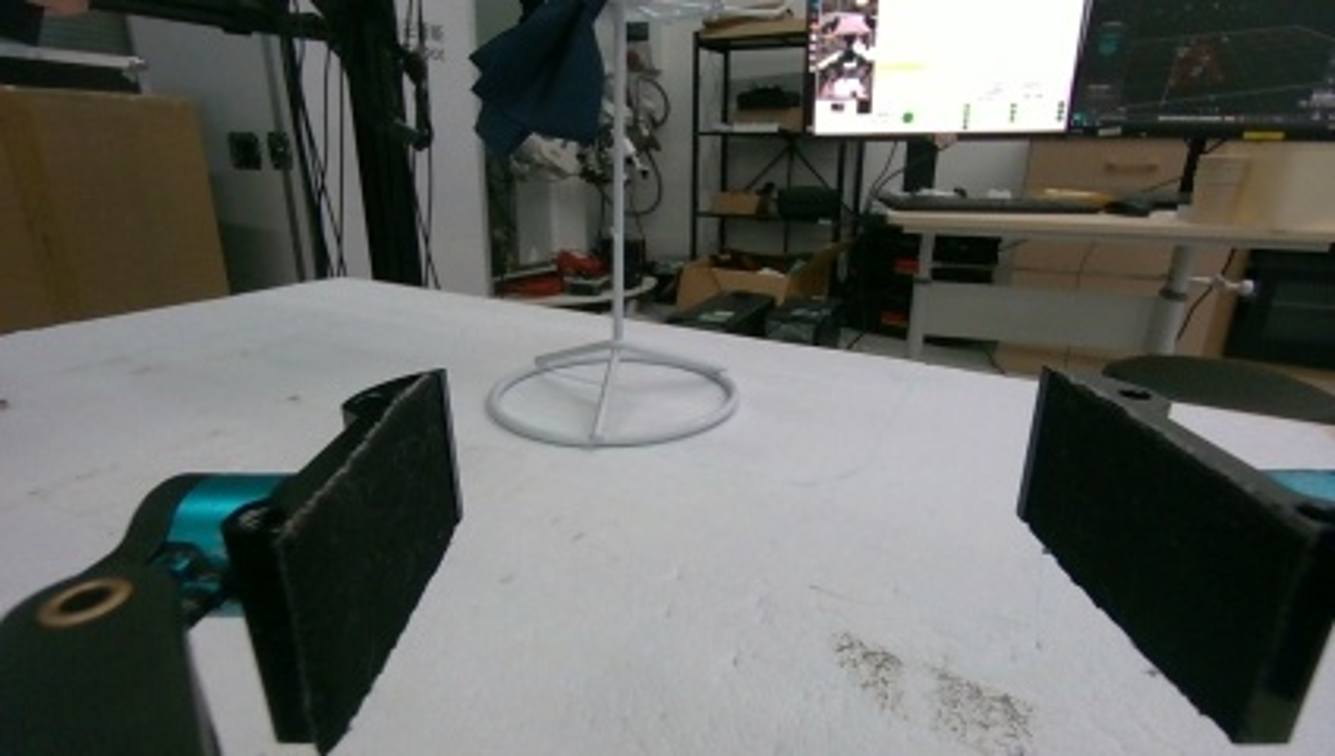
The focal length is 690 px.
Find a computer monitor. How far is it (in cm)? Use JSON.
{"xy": [924, 67], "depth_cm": 157.9}
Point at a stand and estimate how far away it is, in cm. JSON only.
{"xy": [577, 354], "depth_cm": 41.6}
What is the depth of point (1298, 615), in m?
0.060
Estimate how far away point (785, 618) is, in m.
0.206
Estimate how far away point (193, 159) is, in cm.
185.2
